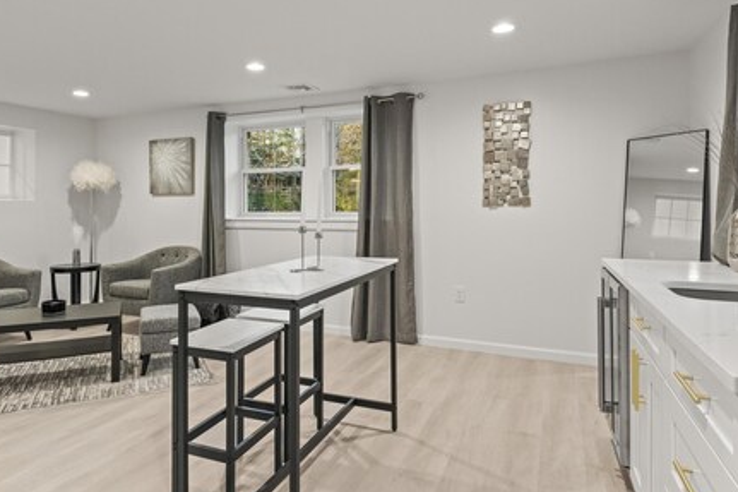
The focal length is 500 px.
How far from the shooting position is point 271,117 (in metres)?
5.06

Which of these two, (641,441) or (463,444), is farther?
(463,444)

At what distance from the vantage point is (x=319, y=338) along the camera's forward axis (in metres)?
2.65

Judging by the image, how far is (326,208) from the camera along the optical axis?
4905mm

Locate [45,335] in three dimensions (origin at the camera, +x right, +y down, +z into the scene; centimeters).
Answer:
(-312, 86, 458)

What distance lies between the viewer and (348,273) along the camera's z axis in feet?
7.26

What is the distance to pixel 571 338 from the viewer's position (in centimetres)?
399

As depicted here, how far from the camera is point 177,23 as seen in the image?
2906mm

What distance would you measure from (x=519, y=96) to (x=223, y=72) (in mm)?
2404

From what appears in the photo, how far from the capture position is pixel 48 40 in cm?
312

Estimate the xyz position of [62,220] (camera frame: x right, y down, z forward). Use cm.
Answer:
(-357, -30, 553)

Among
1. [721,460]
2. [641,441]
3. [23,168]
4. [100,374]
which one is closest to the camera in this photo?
[721,460]

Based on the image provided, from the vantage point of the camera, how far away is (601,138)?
153 inches

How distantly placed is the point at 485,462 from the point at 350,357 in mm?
1794

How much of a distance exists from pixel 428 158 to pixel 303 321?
2699 millimetres

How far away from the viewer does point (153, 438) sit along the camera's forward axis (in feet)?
8.35

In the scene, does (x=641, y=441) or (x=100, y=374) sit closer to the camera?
(x=641, y=441)

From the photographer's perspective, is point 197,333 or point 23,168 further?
point 23,168

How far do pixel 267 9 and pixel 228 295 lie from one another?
1.83 metres

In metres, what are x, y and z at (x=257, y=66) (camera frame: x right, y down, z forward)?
(-0.87, -1.40, 3.80)

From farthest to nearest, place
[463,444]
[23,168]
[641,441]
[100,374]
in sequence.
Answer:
[23,168] > [100,374] > [463,444] > [641,441]

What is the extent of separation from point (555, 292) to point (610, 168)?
1.01 meters

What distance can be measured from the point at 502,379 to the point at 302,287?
229 cm
